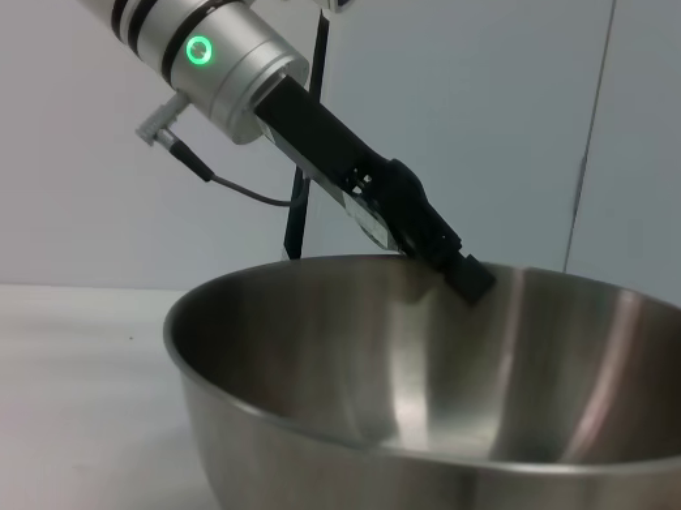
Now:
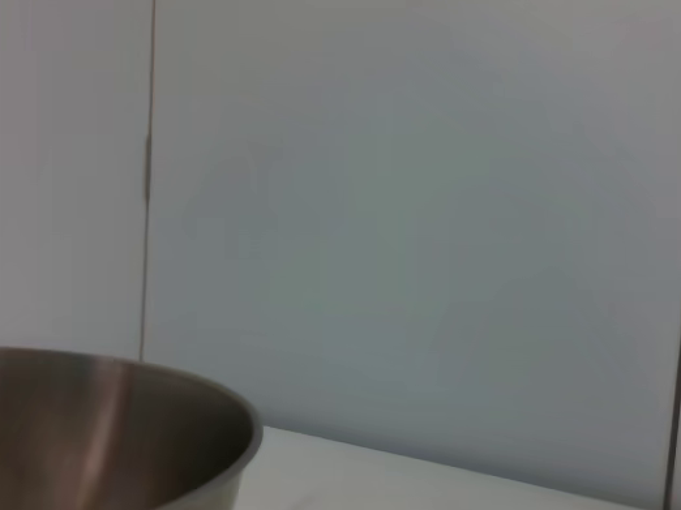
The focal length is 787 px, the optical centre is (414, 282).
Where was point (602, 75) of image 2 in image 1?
out of view
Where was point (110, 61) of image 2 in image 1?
[558, 93]
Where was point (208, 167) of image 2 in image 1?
[639, 191]
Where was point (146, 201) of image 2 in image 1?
[574, 218]
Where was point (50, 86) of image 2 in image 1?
[500, 114]
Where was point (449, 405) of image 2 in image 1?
out of view
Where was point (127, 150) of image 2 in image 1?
[562, 172]
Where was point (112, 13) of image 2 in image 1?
[566, 50]
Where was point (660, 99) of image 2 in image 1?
out of view
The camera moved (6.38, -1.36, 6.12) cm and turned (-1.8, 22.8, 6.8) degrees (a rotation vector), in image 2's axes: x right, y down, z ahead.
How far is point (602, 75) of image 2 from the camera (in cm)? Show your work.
Same point in image 1: out of view, so can't triangulate
Depth by eye ≈ 47.0 cm
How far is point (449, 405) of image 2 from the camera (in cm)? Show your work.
Same point in image 1: out of view, so can't triangulate
Depth by eye ≈ 53.3 cm
